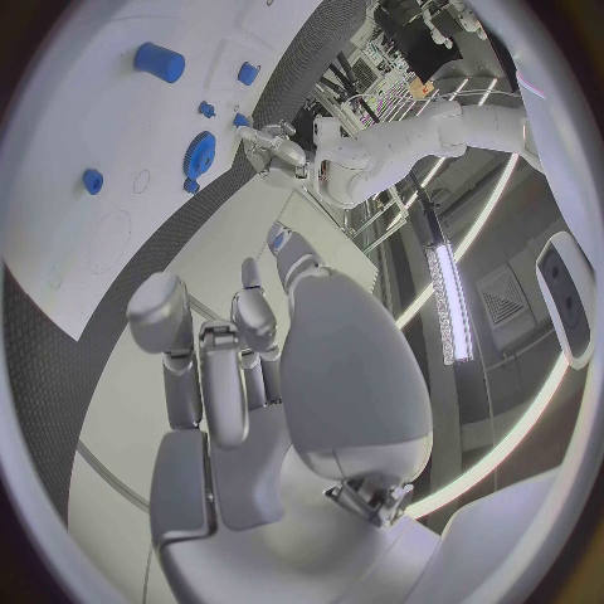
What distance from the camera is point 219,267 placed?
3.511 feet

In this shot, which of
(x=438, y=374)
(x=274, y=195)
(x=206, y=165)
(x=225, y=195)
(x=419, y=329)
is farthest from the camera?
(x=419, y=329)

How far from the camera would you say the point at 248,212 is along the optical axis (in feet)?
3.855

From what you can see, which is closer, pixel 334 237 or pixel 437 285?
pixel 437 285

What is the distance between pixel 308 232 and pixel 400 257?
2.299 meters

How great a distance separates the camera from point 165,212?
0.688 ft

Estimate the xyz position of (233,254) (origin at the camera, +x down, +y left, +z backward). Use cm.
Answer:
(-26.4, 43.6, -112.6)

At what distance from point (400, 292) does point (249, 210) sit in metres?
2.528

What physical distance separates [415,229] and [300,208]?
259.8 centimetres

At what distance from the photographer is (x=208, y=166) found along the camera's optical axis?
0.218m

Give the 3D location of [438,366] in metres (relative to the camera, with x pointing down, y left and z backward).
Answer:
(0.676, -1.856, -1.715)

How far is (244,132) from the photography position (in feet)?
0.728

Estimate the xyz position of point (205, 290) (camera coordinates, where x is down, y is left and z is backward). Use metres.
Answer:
(-0.063, 0.586, -1.018)

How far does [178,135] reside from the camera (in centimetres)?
13.5

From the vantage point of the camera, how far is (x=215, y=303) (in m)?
1.064

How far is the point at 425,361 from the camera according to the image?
6.224 feet

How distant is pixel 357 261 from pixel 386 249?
2.008 m

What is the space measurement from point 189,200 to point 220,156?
0.312 ft

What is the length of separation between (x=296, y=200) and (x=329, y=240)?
392 mm

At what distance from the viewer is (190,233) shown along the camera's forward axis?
39.2 cm

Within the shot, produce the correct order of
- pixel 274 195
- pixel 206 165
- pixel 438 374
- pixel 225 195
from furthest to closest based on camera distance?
pixel 438 374 → pixel 274 195 → pixel 225 195 → pixel 206 165

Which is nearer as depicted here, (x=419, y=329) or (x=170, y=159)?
(x=170, y=159)

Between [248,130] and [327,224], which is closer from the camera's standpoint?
[248,130]
